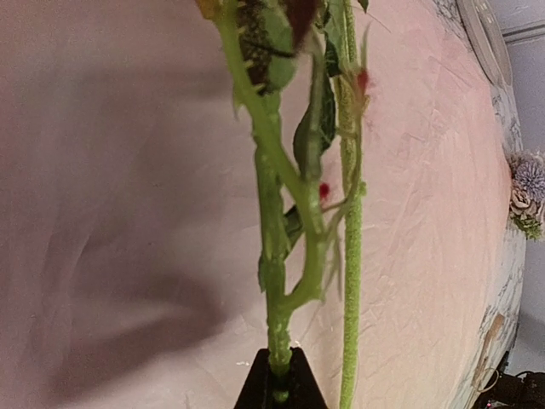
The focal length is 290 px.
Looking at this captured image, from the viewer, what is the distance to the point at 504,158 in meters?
0.338

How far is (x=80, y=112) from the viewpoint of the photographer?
7.9 centimetres

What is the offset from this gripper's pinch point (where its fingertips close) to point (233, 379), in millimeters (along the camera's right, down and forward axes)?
(-20, 22, 18)

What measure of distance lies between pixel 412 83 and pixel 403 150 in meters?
0.057

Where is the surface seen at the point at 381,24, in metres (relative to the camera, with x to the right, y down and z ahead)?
(0.073, -0.131, 0.164)

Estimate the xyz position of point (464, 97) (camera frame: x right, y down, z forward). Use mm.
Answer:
(191, -115, 236)

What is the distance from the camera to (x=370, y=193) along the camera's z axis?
15.1 centimetres

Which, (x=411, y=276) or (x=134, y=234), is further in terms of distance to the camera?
(x=411, y=276)

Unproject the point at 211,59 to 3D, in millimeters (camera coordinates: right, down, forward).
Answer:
(-27, -62, 104)

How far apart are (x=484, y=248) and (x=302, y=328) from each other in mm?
267

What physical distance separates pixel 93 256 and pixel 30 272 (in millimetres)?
25

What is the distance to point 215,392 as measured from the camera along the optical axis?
0.349 ft

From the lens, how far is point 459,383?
0.272 metres

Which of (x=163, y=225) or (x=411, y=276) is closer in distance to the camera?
(x=163, y=225)

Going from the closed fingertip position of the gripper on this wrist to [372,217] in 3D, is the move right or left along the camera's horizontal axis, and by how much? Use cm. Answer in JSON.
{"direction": "right", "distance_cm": 5.1}

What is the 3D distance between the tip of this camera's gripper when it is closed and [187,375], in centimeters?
4.1

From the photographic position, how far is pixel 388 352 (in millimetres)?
169

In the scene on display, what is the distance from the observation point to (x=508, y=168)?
351 mm

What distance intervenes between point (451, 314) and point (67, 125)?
0.307 m

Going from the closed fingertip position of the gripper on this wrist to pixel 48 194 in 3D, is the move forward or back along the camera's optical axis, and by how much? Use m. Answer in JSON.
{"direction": "back", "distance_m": 0.019}

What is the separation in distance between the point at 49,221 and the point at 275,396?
0.294 ft

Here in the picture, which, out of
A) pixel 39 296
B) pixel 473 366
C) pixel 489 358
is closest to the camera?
pixel 39 296

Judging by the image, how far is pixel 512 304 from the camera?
422 millimetres

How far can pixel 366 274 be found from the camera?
0.152m

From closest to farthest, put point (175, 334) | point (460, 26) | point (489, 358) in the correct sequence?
point (175, 334), point (460, 26), point (489, 358)

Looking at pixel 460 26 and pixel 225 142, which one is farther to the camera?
pixel 460 26

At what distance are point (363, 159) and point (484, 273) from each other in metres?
0.267
